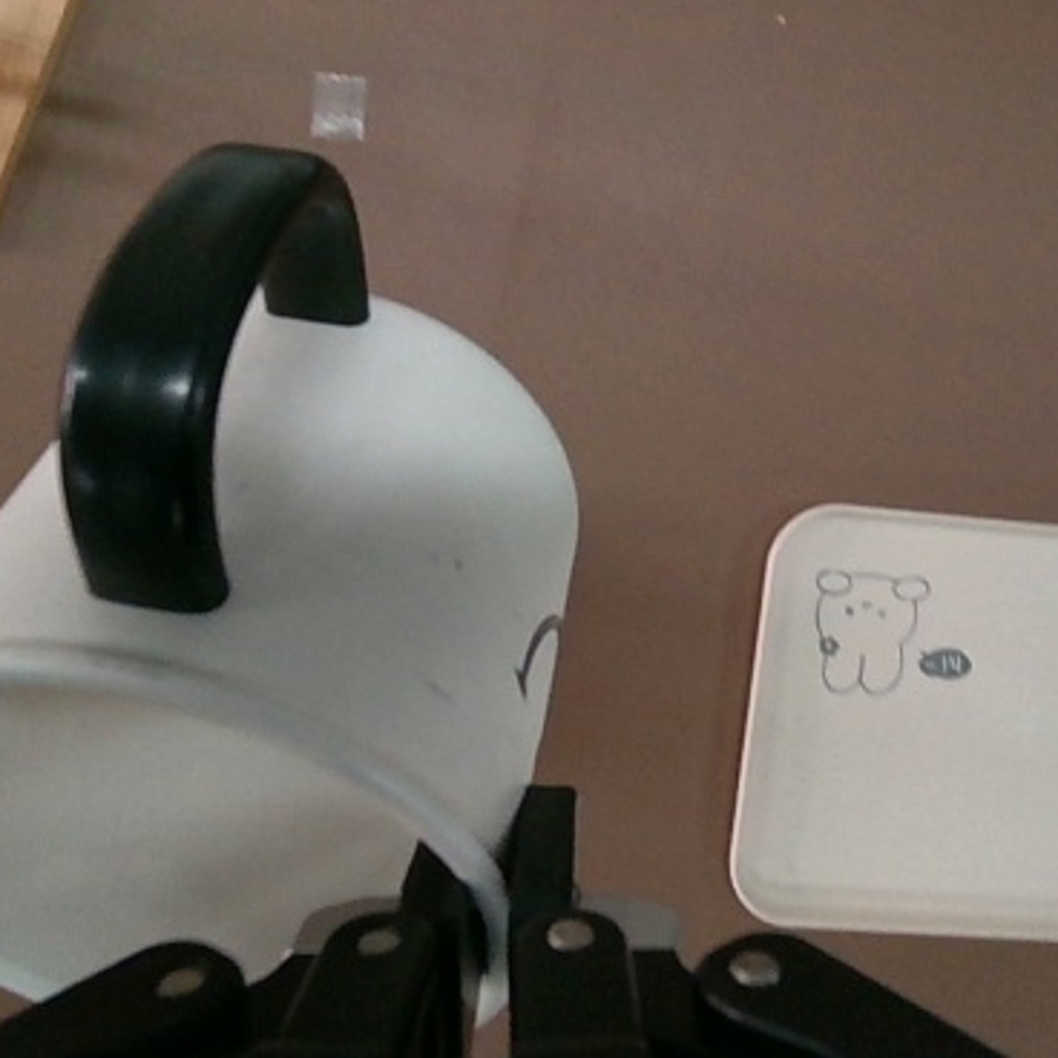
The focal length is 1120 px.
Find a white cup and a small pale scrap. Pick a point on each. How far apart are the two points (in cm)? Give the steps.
White cup: pixel (70, 777), depth ≈ 17.6 cm
Small pale scrap: pixel (340, 99), depth ≈ 51.7 cm
Gap in the image plane ≈ 21.1 cm
Depth gap = 51.7 − 17.6 = 34.1 cm
Distance = √(gap in the image plane² + depth gap²) = √(21.1² + 34.1²) = 40.1 cm
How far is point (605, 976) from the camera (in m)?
0.110
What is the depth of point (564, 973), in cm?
11.0
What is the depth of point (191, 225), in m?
0.116
